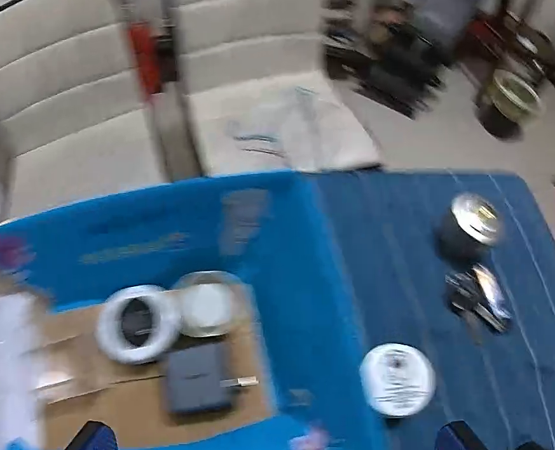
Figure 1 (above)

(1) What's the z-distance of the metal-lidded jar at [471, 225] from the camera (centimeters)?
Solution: It's about 39.7 cm away.
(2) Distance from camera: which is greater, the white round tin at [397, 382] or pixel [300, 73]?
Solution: My answer is pixel [300, 73].
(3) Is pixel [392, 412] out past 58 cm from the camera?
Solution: No
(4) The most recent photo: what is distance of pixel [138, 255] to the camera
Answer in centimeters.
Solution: Depth: 33.3 cm.
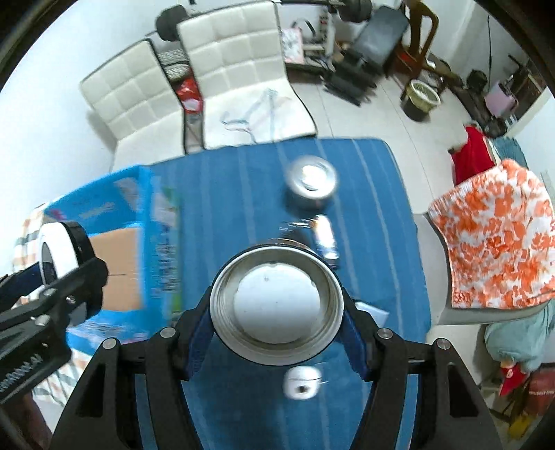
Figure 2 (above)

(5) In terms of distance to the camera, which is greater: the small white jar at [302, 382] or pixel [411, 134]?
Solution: It's pixel [411, 134].
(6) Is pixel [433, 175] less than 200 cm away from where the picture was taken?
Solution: Yes
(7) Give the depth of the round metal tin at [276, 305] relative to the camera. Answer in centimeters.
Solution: About 9.2 cm from the camera.
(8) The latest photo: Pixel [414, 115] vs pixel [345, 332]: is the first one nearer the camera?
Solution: No
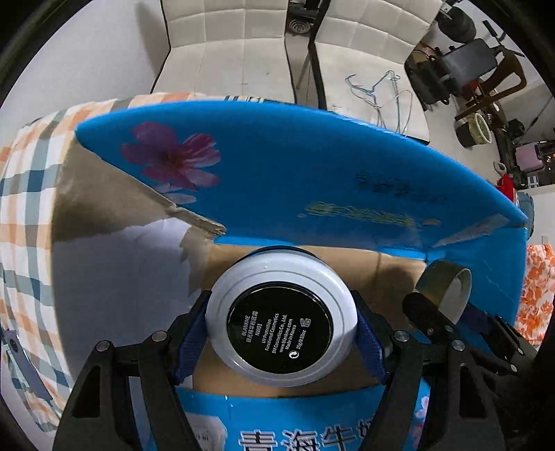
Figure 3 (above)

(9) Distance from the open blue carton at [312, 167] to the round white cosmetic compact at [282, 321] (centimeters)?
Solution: Somewhere around 6.5 cm.
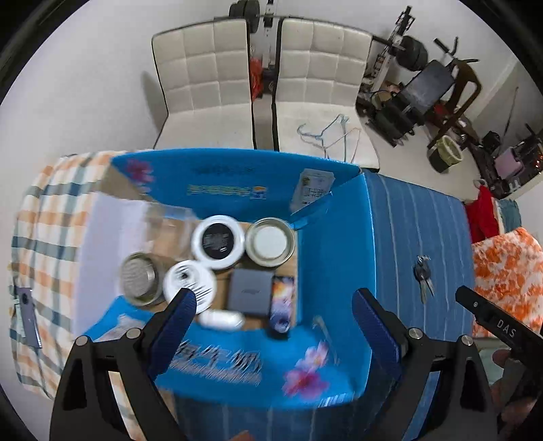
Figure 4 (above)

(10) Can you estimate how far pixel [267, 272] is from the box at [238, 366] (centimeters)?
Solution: Looks like 11.8 cm.
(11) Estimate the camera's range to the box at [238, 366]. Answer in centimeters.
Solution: Somewhere near 18.9 cm.
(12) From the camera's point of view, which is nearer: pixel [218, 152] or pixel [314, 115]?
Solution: pixel [218, 152]
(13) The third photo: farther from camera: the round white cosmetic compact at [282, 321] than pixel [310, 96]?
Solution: No
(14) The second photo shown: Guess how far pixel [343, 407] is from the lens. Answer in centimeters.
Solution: Estimated at 23.9 cm.
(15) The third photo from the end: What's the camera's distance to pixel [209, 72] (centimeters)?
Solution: Depth: 66.9 cm.
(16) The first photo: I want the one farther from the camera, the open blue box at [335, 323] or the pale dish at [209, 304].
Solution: The pale dish is the more distant one.
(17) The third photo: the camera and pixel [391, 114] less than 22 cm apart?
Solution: No
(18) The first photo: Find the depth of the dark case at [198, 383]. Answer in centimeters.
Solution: About 30.4 cm from the camera.
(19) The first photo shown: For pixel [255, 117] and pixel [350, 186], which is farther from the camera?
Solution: pixel [255, 117]
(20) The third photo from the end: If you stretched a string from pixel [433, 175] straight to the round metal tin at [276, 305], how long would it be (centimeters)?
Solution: About 149.3 cm.
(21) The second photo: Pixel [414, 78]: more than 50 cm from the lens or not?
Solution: Yes
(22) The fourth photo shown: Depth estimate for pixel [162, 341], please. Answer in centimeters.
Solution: That's 7.0 cm.
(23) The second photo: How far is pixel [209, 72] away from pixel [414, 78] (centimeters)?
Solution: Just about 147.6 cm.
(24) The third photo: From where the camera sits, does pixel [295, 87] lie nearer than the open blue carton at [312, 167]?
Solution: No
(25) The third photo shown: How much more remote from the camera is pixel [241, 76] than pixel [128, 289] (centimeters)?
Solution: Just about 37.5 cm.
